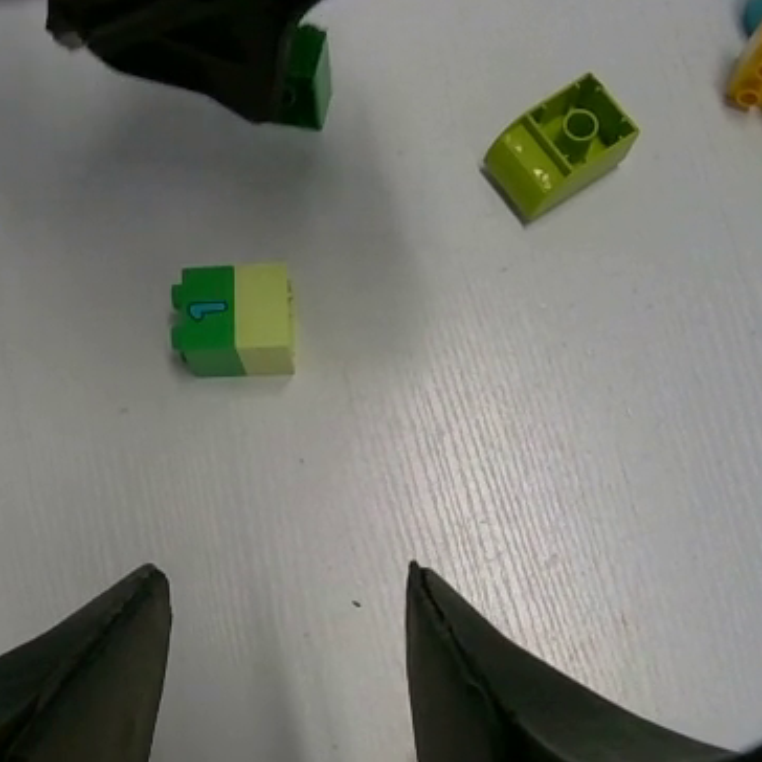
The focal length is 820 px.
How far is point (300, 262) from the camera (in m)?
0.328
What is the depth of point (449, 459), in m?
0.311
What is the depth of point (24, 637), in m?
0.306
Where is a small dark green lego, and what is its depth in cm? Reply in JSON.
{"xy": [304, 107], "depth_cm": 30.2}
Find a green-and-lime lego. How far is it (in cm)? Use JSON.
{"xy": [578, 132], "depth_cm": 31.9}
